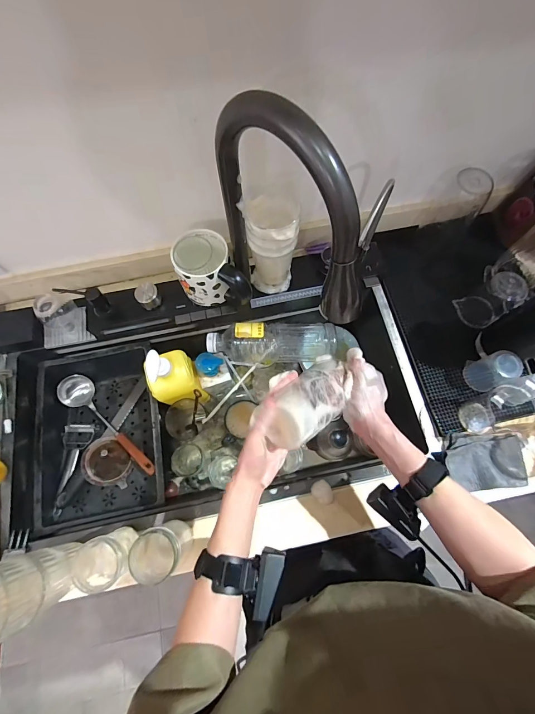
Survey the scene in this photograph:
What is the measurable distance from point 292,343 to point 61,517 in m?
0.541

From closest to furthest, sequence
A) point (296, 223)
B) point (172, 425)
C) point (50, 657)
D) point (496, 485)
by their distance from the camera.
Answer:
point (296, 223)
point (496, 485)
point (172, 425)
point (50, 657)

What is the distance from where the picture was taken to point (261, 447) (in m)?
0.368

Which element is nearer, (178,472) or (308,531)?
(308,531)

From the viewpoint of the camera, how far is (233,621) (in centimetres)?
32.3

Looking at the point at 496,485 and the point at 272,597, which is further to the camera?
the point at 496,485

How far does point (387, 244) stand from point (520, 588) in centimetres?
57.9

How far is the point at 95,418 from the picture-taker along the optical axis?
0.667 meters

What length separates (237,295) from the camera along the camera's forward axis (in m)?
0.544

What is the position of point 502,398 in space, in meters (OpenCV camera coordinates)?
(0.405, 0.072, 0.540)

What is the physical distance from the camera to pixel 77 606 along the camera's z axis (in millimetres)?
1131

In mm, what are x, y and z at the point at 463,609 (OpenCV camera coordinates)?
(175, 225, 279)

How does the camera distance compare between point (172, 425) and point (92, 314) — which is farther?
point (172, 425)

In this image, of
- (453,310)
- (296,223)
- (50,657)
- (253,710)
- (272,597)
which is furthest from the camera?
(50,657)

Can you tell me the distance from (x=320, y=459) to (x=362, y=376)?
34.2 centimetres

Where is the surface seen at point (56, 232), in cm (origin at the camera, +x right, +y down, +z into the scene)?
(-47.9, -28.3, 71.0)

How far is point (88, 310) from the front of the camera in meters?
0.591

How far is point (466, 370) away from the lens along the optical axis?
59.6 centimetres

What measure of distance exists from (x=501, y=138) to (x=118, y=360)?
843mm

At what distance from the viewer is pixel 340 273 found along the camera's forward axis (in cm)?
34.9

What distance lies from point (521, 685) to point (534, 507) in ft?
3.889

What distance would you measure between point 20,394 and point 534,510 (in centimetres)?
153.8

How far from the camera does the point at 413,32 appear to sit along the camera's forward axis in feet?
1.344
